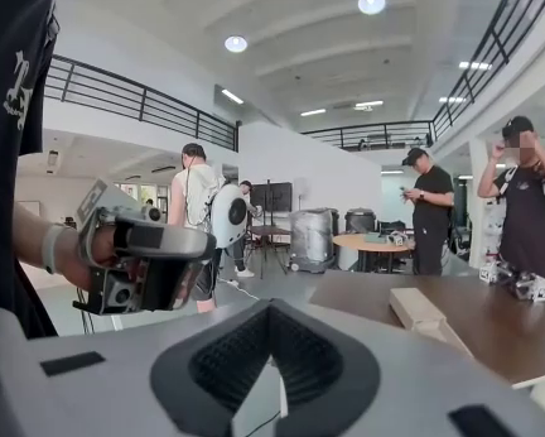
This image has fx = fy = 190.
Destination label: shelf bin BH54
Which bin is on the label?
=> The label says bin BH54.
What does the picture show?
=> It shows a bright indoor workspace with several people standing around tables, seen from a camera with a dark gripper in the foreground.
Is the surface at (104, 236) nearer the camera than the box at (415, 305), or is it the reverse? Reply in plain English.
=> Between the surface at (104, 236) and the box at (415, 305), the one more in the foreground is the surface at (104, 236).
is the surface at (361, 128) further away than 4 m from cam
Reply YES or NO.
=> YES
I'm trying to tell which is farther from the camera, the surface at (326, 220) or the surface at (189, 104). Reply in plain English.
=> Measured from the camera, the farther of the surface at (326, 220) and the surface at (189, 104) is the surface at (189, 104).
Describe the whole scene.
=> A large white room has an upper level with dark railings and lights on the ceiling. Several people stand around the room, some wearing dark caps, and on the left an arm reaches in beside a handheld device. A dark gripper is in the foreground, with a brown tabletop holding a pale, long block to the right and a round wooden-topped table further back.
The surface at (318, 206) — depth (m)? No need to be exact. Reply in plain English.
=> In camera coordinates, the surface at (318, 206) has a depth of 4.5 m.
